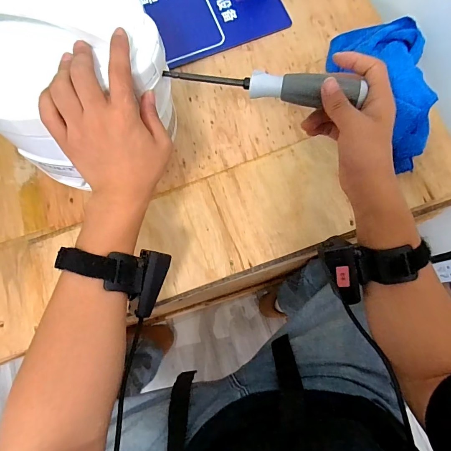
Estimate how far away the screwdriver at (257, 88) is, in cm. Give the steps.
Opposite edges: (164, 77), (364, 79)
Actual span across the line of sight ≈ 20.2 cm
Span in the image = √((364 - 164)² + (79 - 77)²) = 200 px
Focal length ≈ 320 px
Depth = focal length × actual span / span in the image = 320 × 20.2 / 200 = 32.3 cm
